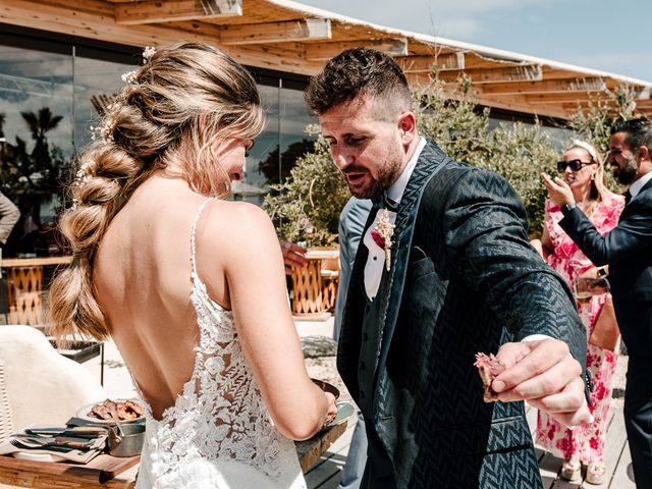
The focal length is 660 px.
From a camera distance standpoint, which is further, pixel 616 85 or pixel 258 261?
pixel 616 85

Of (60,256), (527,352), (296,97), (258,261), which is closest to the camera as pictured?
(527,352)

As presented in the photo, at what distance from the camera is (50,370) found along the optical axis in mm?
3104

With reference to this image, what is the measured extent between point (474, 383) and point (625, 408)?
2320 millimetres

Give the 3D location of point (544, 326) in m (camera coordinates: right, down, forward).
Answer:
(0.44, 0.17, 1.34)

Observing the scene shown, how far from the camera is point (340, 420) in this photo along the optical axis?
2.34 m

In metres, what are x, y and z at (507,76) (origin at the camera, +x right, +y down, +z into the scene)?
(3.10, -2.86, 11.34)

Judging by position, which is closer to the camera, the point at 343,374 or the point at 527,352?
the point at 527,352

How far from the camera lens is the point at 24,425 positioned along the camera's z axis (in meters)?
3.21

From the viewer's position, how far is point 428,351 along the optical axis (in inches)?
68.1

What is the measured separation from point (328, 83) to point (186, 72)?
1.61 ft

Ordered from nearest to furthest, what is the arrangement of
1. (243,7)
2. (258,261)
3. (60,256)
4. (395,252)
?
(258,261) < (395,252) < (243,7) < (60,256)

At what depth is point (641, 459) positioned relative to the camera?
3.47m

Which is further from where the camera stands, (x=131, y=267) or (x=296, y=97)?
(x=296, y=97)

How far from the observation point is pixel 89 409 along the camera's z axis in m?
2.68

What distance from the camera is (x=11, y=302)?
8734 mm

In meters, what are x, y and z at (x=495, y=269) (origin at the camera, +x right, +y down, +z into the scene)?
(0.39, 0.06, 1.53)

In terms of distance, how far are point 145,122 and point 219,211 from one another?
1.10 ft

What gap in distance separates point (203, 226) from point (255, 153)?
10109mm

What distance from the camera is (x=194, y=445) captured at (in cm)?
172

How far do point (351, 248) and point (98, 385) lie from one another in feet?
5.72

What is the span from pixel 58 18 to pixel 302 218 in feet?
13.4

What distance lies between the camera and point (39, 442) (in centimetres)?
240
